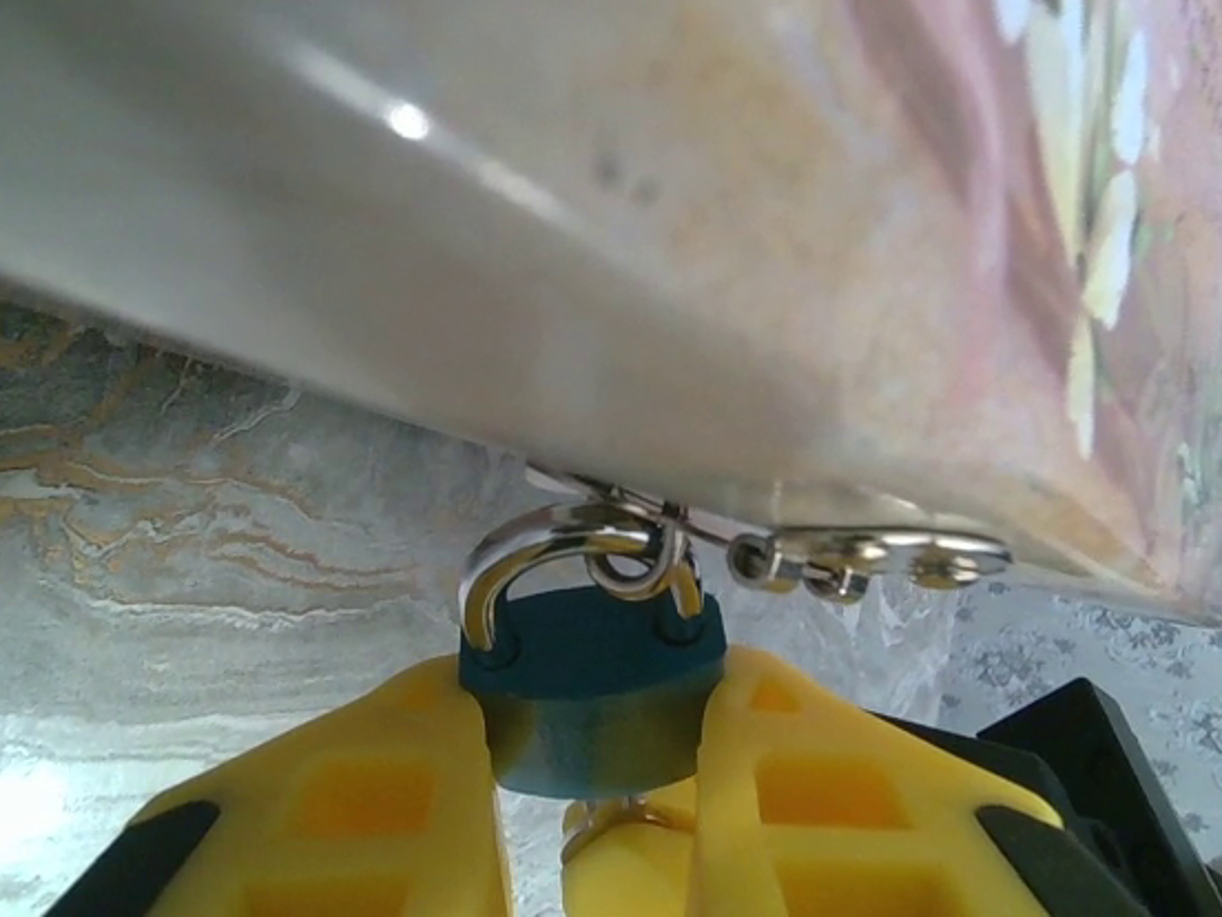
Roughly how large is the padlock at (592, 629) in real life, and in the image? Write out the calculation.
Real size ≈ 3.0 cm
Edges: (592, 503), (592, 798)
Size in the image = 798 - 503 = 295 px
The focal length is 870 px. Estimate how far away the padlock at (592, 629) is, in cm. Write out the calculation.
Distance from the camera = focal length × real size / size in the image = 870 × 3.0 / 295 = 8.8 cm
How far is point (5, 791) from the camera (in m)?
0.105
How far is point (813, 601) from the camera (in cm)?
33.5
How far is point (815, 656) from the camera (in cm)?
34.6
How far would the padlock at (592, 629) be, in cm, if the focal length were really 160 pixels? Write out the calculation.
Distance from the camera = focal length × real size / size in the image = 160 × 3.0 / 295 = 1.6 cm
